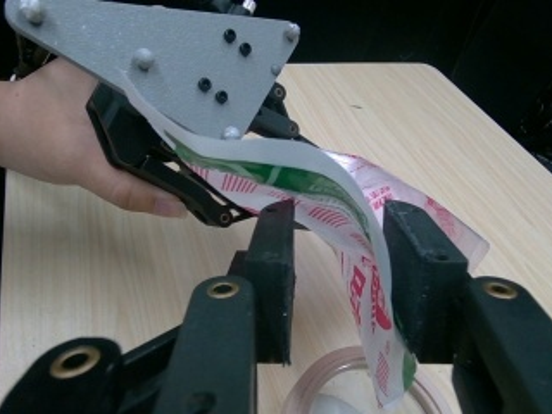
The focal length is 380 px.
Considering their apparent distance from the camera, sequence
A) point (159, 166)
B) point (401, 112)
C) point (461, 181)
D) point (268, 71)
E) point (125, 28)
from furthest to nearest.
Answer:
point (401, 112)
point (461, 181)
point (159, 166)
point (268, 71)
point (125, 28)

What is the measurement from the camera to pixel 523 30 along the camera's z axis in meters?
1.28

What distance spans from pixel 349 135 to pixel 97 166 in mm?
317

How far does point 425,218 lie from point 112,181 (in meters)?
0.16

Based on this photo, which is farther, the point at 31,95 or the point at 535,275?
the point at 535,275

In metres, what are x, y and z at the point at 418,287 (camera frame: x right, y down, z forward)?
(0.029, 0.016, 0.073)

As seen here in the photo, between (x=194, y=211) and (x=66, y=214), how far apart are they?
0.538 ft

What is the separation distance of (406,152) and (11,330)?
1.328 ft

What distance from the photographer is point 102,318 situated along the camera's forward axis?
0.855ft

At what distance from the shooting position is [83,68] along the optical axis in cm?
11.2

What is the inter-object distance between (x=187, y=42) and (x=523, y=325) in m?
0.12

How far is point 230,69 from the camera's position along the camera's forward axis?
0.449 ft

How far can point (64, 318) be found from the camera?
10.13 inches

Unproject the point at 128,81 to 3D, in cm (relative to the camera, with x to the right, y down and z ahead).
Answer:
(-4.3, -3.7, 11.4)

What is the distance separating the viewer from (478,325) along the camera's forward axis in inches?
2.43

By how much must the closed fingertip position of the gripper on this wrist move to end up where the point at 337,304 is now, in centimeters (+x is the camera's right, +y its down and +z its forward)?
(3.1, 7.1, 18.3)

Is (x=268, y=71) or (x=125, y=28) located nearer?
(x=125, y=28)

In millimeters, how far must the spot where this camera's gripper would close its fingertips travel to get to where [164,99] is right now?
69

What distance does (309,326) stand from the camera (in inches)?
10.95

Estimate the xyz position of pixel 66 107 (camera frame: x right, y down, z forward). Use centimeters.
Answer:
(-10.2, -4.8, 19.1)

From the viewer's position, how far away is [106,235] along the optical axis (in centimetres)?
30.3

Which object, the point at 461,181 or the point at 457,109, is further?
the point at 457,109

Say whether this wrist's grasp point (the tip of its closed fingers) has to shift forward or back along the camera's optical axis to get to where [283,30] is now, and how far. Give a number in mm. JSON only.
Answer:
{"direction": "forward", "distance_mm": 35}

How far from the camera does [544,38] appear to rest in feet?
4.10

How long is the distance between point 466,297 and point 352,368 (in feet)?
0.39

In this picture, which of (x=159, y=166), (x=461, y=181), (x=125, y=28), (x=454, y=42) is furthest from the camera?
(x=454, y=42)

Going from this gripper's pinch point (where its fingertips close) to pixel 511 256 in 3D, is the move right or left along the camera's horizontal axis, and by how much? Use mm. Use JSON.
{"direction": "right", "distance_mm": 220}
